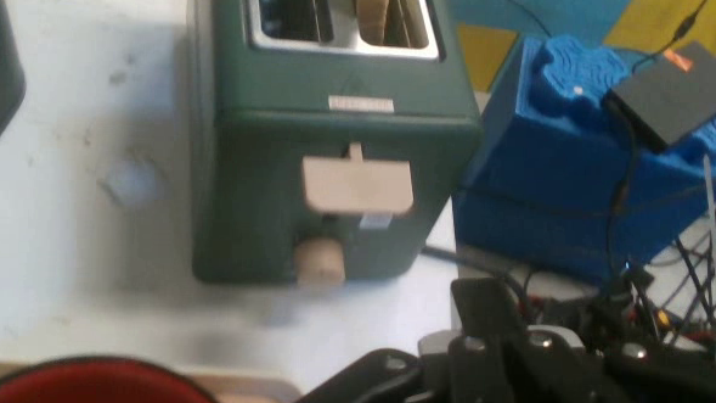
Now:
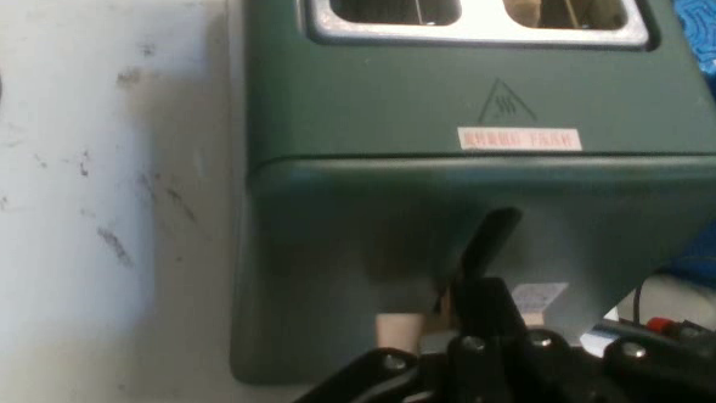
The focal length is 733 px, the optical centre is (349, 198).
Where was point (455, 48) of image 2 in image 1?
[329, 55]
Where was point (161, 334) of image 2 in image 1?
[143, 250]
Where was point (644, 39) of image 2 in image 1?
[436, 54]
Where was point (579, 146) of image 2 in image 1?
[392, 109]
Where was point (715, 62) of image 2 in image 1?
[579, 91]
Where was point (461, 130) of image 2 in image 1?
[330, 97]
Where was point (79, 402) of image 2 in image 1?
[88, 290]
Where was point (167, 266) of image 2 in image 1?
[146, 206]
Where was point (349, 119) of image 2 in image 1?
[269, 90]
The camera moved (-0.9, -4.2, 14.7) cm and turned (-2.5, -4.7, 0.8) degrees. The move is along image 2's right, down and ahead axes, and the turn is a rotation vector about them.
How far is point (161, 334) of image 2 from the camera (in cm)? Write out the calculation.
Same point in image 1: (143, 250)
Lens distortion: small
With the camera's turn undone = (143, 250) rotated by (2.5, 4.7, -0.8) degrees = (207, 220)
Parallax in y = 220 - 334 = -114 px
Pixels from centre = 220 - 198 = 22 px
Depth = (focal length × move down - pixels from centre × move ahead) / parallax = (733 × (-4.2) - 22 × 14.7) / (-114) = (-3078.6 - 323.4) / (-114) = -3402 / (-114) = 29.8 cm
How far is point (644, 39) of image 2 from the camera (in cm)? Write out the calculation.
Same point in image 1: (436, 54)
Lens distortion: small
With the camera's turn undone = (436, 54) rotated by (2.5, 4.7, -0.8) degrees = (497, 17)
Parallax in x = 497 - 644 = -147 px
Pixels from centre = 497 - 349 = 148 px
Depth = (focal length × move right - pixels from centre × move ahead) / parallax = (733 × (-0.9) - 148 × 14.7) / (-147) = (-659.7 - 2175.6) / (-147) = -2835.3 / (-147) = 19.3 cm
